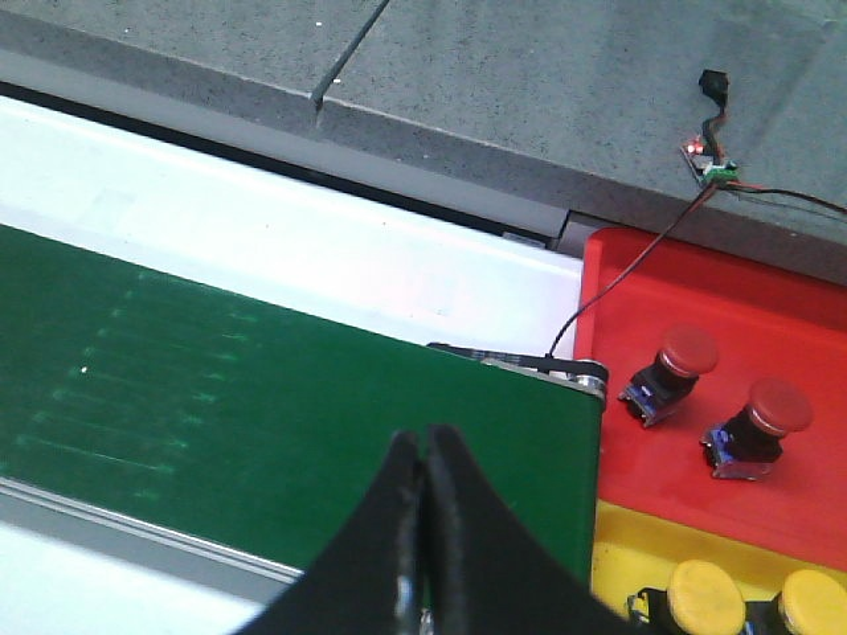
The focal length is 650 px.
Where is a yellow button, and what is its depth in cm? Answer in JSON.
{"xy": [704, 598], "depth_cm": 31.9}
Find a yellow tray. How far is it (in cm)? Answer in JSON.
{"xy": [639, 548], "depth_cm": 40.6}
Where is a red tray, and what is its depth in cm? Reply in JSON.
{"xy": [777, 323], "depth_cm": 55.3}
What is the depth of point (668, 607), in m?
0.324
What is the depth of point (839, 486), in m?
0.459
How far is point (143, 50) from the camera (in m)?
0.527
